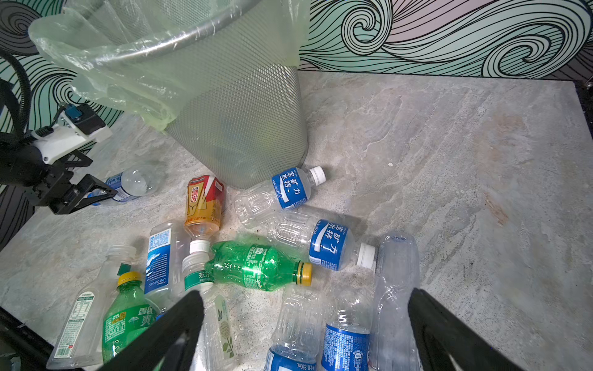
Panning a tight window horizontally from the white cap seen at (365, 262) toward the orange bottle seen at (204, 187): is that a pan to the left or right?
Left.
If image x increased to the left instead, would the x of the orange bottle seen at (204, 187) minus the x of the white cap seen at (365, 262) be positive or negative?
Positive.
